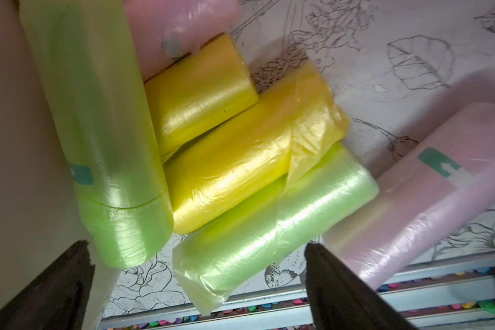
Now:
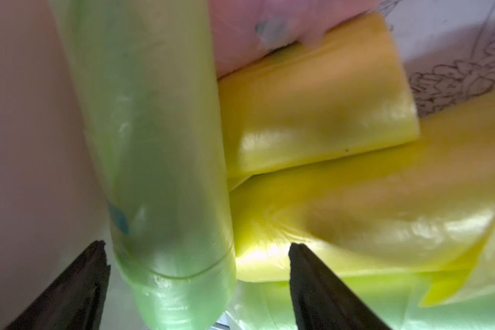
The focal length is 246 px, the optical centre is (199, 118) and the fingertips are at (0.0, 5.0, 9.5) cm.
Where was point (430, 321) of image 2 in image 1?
[288, 210]
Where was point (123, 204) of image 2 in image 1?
[90, 160]
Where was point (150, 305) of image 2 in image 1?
[113, 239]
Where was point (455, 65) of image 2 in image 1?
[276, 61]
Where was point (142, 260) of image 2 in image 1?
[102, 201]
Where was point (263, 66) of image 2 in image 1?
[171, 69]
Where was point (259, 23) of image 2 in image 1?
[163, 43]
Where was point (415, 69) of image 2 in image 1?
[259, 66]
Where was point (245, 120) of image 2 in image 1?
[164, 104]
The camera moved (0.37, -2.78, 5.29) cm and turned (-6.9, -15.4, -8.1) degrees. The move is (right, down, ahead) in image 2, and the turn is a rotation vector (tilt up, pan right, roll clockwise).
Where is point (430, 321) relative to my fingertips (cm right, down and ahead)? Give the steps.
In image 1: (288, 210)
Lens distortion: small
Without the rotation = (288, 210) rotated by (6.9, 15.4, 8.1) degrees = (353, 205)
Shift in y = 205 - 321 = -116 px
Pixels from centre = 205 - 118 = 87 px
Depth = (focal length × move down - pixels from centre × move ahead) / shift = (246 × (-2.78) - 87 × 5.29) / (-116) = (-683.88 - 460.23) / (-116) = -1144.11 / (-116) = 9.9 cm
Right of the camera ≈ 9.4 cm
Down from the camera ≈ 7.7 cm
From the fingertips = (right, down, depth) - fingertips = (9.4, 7.7, 9.9) - (0.0, 5.0, 9.5) = (9.4, 2.7, 0.4) cm
Between the fingers? no
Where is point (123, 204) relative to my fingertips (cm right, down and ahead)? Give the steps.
In image 1: (90, 160)
Lens distortion: small
Without the rotation = (90, 160) rotated by (6.9, 15.4, 8.1) degrees = (160, 118)
Shift in y = 118 - 204 = -86 px
Pixels from centre = 118 - 118 = 0 px
Depth = (focal length × move down - pixels from centre × move ahead) / shift = (246 × (-2.78) - 0 × 5.29) / (-86) = (-683.88 - 0) / (-86) = -683.88 / (-86) = 8.0 cm
Right of the camera ≈ -2.4 cm
Down from the camera ≈ 2.6 cm
From the fingertips = (right, down, depth) - fingertips = (-2.4, 2.6, 8.0) - (0.0, 5.0, 9.5) = (-2.4, -2.4, -1.5) cm
Between the fingers? no
